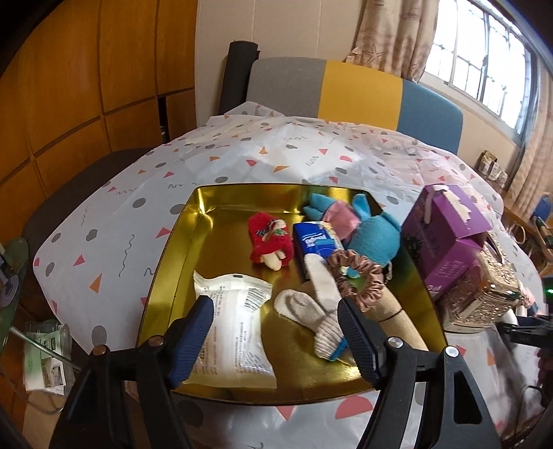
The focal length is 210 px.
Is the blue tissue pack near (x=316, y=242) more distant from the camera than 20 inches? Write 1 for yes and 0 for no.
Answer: 0
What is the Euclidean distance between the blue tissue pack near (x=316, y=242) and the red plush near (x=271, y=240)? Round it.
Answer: roughly 2 inches
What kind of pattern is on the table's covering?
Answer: It is white with small scattered prints in colours such as red, pink and dark grey.
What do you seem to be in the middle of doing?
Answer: I seem to be reaching toward the gold tray, perhaps to pick up or sort the items in it.
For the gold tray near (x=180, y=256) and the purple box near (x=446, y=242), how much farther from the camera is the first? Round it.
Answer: 3 inches more distance.
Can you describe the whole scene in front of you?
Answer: A shiny gold tray holding a white plastic bag, soft toys and other small items sits on a table with a printed cover. A purple container and an ornate metallic one stand to the right, with a padded headboard-like panel, wooden cabinets and a bright window behind. Dark gripper fingers reach in from the bottom of the view.
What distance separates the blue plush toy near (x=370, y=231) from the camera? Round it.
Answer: The blue plush toy near (x=370, y=231) sits about 9 inches away.
